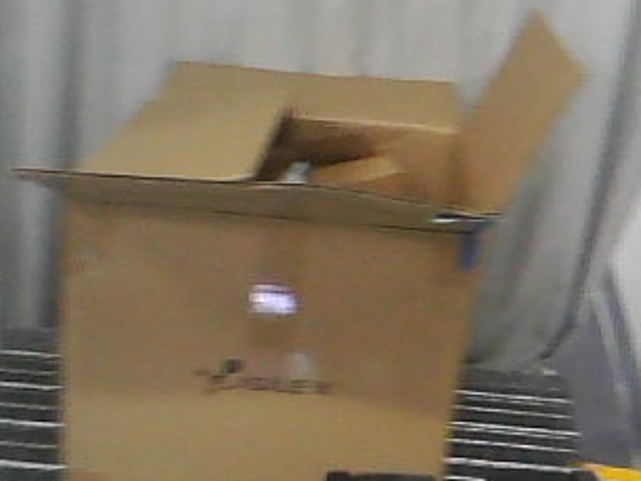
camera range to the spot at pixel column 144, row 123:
152 cm.
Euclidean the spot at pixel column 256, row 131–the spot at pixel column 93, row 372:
37 cm.
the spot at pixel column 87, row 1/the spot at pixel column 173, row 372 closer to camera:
The spot at pixel column 173, row 372.
